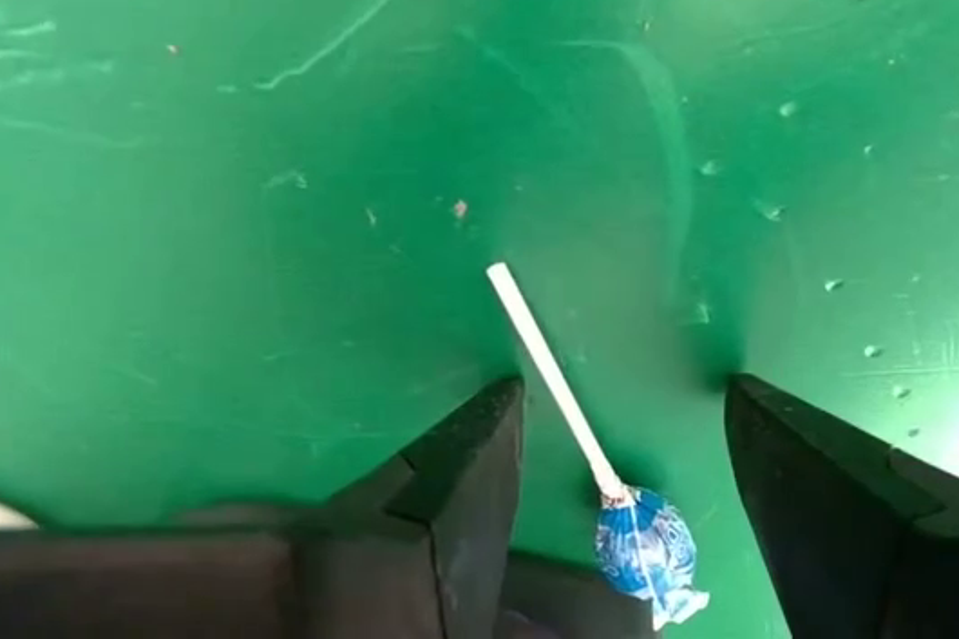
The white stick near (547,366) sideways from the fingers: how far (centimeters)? left by 1.3 cm
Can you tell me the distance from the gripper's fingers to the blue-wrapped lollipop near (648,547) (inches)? 1.0 in
